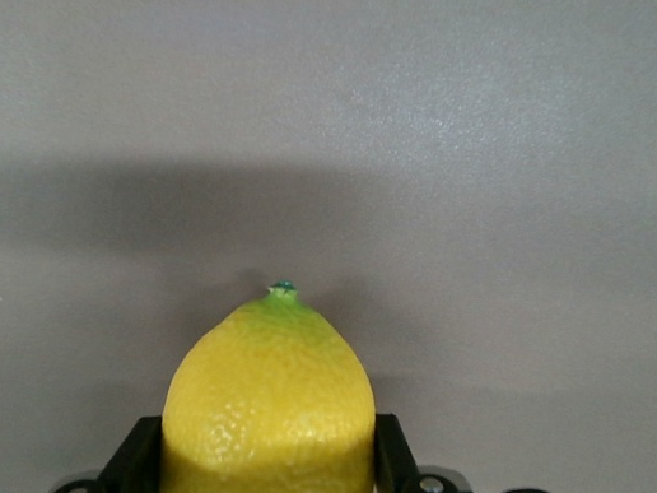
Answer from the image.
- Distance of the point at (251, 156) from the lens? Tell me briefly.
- Estimated at 15.2cm.
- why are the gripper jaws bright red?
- They aren't red, the gripper jaws are black.
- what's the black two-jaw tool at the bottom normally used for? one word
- Gripping
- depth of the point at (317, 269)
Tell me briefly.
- Maybe 16.0cm.
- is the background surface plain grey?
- Yes, plain grey.
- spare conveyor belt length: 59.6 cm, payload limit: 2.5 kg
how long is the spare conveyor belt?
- 59.6 cm
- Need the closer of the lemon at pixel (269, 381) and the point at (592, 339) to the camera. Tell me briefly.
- The lemon at pixel (269, 381), it seems.
